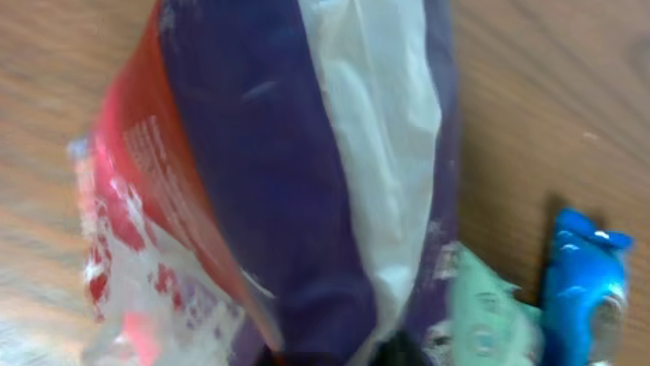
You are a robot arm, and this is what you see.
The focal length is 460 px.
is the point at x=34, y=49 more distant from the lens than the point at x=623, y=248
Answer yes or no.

no

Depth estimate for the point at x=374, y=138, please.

8.6 centimetres

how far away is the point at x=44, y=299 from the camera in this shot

15.6 centimetres

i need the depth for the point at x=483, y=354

20.0 centimetres

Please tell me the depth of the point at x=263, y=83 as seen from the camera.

7.9 centimetres

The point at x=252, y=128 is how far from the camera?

7.9 centimetres

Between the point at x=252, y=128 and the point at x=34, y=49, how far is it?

12.4 centimetres

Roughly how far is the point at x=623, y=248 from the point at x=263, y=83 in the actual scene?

26.7 centimetres

